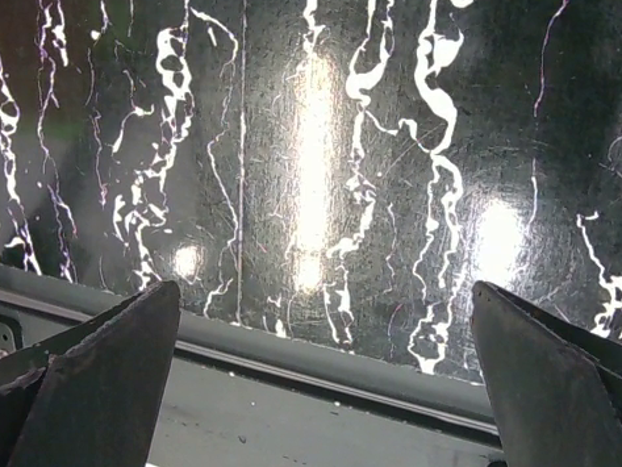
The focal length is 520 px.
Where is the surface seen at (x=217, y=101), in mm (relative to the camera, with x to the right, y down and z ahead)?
(-60, -84, 331)

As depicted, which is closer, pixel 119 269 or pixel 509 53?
pixel 509 53

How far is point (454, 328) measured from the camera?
321 mm

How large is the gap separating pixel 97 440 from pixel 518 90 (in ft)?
0.82

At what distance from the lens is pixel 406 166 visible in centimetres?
29.9

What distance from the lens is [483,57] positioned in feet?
0.87

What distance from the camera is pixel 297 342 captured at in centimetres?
37.2

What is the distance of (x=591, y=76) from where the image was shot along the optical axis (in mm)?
251

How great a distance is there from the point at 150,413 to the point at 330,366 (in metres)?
0.25

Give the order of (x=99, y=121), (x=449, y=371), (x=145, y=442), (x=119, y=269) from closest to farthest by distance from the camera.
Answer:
(x=145, y=442)
(x=449, y=371)
(x=99, y=121)
(x=119, y=269)

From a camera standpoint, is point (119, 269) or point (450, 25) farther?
point (119, 269)

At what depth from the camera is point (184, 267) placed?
38.3 centimetres

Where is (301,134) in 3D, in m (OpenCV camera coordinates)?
(-0.006, -0.061, 0.317)

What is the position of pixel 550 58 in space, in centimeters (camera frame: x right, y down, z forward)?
(12.1, -8.9, 25.5)

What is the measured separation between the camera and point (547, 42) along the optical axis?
0.830 feet

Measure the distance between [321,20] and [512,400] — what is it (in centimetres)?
24.0

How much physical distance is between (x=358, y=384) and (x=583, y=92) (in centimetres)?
23.7

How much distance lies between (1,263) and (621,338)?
1.573 feet

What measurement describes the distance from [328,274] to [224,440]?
7.10 inches

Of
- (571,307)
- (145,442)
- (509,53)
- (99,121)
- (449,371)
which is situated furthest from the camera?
(99,121)

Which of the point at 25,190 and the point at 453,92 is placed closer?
the point at 453,92

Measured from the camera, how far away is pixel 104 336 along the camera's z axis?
4.07 inches

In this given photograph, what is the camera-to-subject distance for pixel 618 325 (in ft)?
0.93
